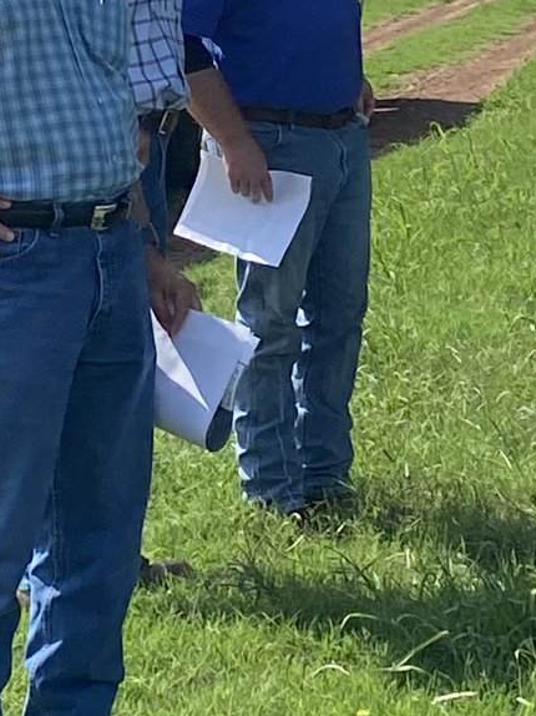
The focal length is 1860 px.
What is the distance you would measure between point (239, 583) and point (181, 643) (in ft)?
1.26

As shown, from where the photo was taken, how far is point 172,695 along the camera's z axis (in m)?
4.45

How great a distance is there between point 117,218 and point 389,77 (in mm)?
15337

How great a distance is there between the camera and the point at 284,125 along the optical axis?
5.51 metres

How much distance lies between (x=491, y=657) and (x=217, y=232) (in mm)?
1559

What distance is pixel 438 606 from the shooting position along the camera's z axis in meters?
4.82

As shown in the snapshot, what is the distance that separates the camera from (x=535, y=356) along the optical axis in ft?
23.6

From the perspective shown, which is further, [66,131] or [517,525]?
[517,525]

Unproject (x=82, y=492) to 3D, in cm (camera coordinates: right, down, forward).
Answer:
(-38, 27, 382)

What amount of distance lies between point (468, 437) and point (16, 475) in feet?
9.66

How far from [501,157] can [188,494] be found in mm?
6895

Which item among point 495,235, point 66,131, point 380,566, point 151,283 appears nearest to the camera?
point 66,131

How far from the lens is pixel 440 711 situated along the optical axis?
4.27 m

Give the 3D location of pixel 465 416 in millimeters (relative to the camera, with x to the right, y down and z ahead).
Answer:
(683, 200, 6442)

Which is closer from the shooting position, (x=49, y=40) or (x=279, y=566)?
(x=49, y=40)

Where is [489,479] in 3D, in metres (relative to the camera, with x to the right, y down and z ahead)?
(0.69, 0.38, 5.78)

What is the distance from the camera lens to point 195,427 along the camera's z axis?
14.1 feet

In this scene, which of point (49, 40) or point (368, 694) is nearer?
point (49, 40)

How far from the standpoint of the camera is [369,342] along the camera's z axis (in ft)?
24.8

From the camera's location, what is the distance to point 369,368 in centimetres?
725

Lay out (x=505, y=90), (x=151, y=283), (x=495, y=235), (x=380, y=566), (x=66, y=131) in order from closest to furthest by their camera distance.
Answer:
1. (x=66, y=131)
2. (x=151, y=283)
3. (x=380, y=566)
4. (x=495, y=235)
5. (x=505, y=90)

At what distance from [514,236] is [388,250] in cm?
73

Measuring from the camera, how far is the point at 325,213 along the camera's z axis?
18.4 ft
